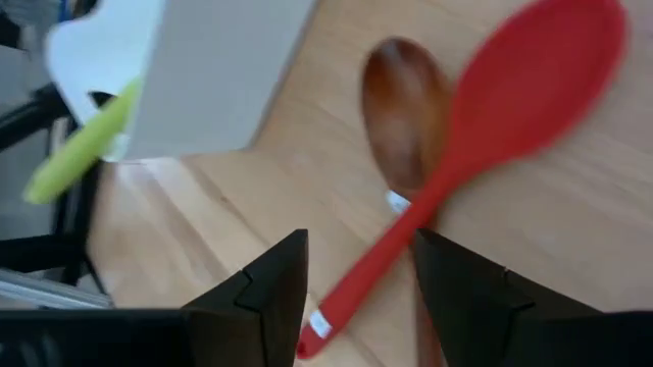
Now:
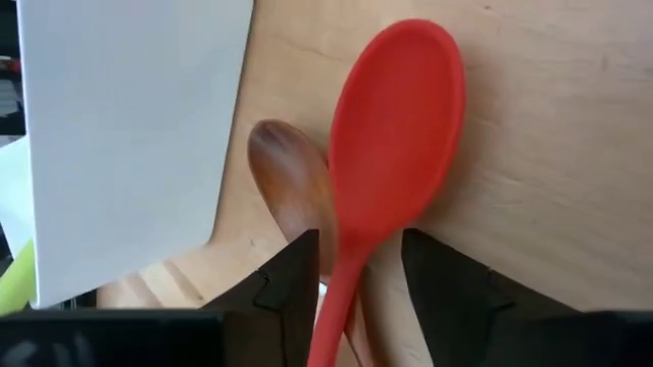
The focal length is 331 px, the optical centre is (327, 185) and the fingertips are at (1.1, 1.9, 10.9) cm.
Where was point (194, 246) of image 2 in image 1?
[227, 149]
